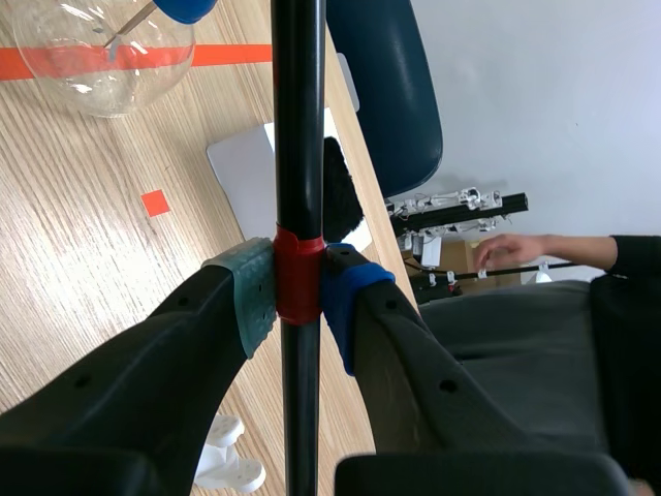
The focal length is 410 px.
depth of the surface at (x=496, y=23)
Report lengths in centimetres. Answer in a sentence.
The range from the camera to the surface at (x=496, y=23) is 129.4 cm.
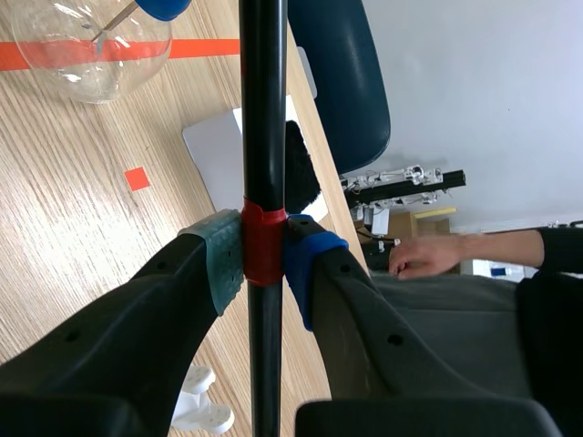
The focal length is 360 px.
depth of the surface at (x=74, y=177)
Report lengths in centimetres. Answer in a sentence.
The range from the camera to the surface at (x=74, y=177) is 28.7 cm.
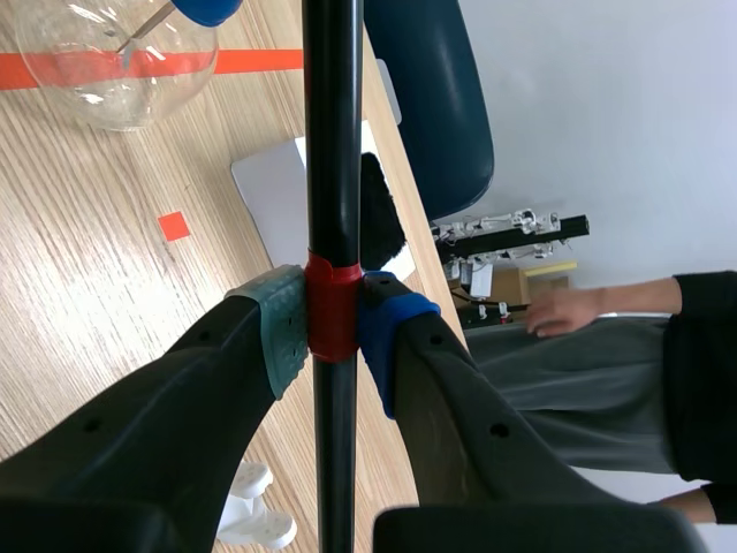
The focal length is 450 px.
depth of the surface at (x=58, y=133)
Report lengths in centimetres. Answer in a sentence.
The range from the camera to the surface at (x=58, y=133) is 27.5 cm.
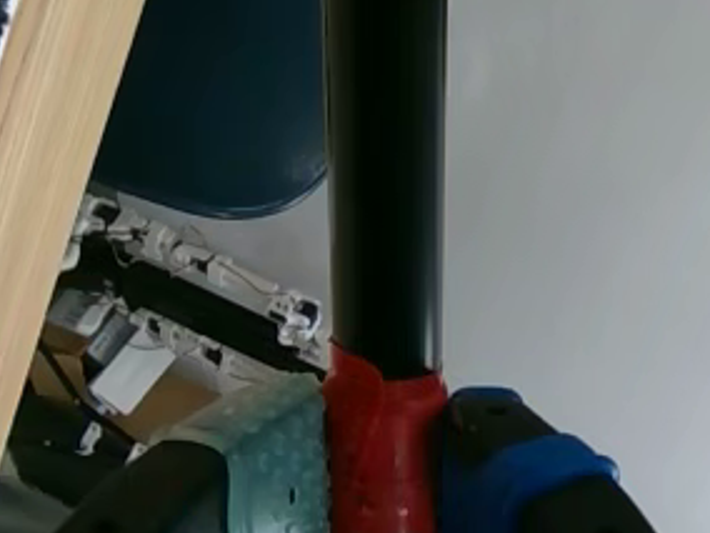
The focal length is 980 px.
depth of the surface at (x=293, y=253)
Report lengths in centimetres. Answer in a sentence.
The range from the camera to the surface at (x=293, y=253) is 186.9 cm.
